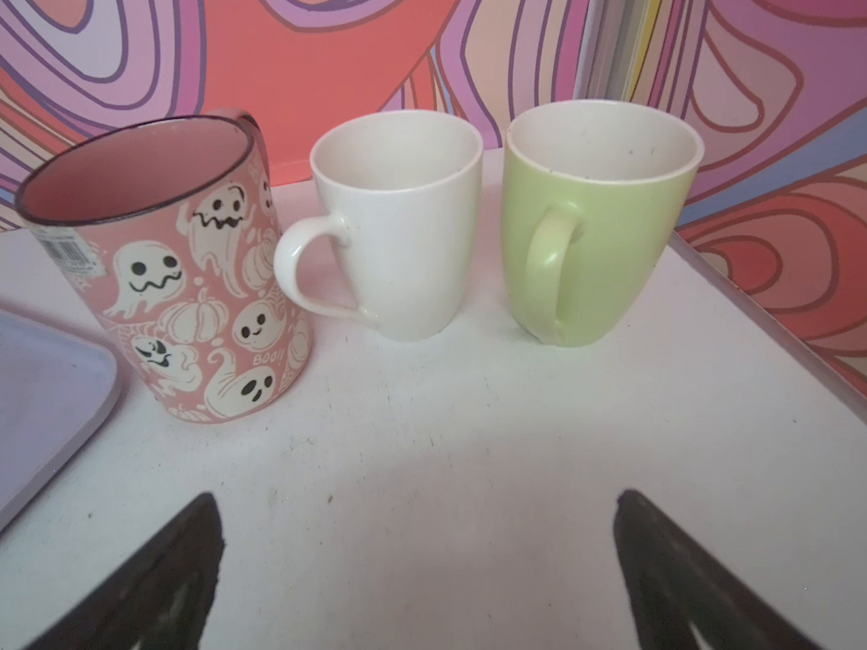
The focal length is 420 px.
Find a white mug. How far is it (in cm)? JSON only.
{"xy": [395, 166], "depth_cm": 23.7}
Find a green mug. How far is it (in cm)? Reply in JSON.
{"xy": [601, 161], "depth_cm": 22.1}
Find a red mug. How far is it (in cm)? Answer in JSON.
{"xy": [147, 212], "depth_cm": 13.9}
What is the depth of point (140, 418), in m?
0.218
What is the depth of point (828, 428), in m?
0.190
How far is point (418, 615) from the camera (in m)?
0.151
